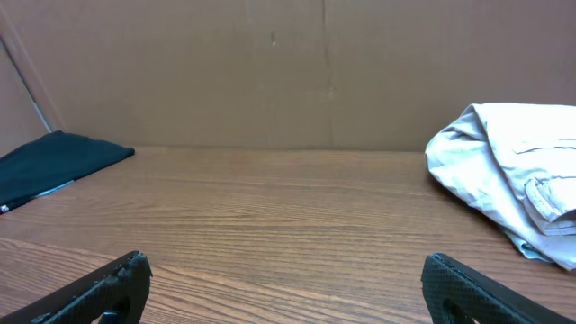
The cloth at (500, 156) lies roughly 383mm from the fingertips.
